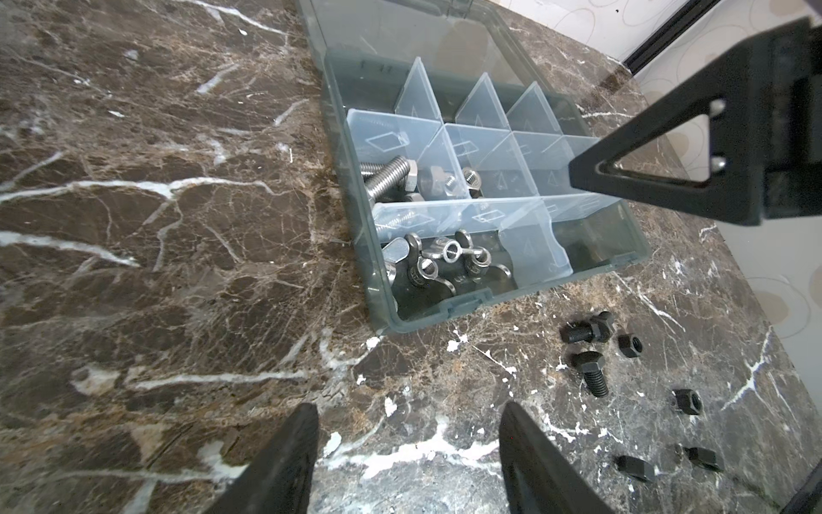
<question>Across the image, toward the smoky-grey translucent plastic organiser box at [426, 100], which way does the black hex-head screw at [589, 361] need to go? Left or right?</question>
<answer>left</answer>
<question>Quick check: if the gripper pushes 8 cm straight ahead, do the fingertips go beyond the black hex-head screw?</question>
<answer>nope</answer>
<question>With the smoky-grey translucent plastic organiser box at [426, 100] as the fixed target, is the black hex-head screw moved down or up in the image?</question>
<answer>up</answer>
